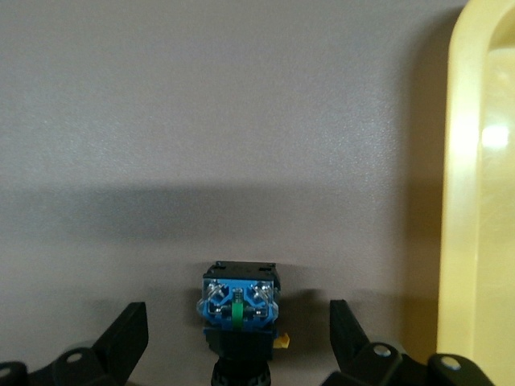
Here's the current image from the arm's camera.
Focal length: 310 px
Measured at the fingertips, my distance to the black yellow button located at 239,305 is 31 mm.
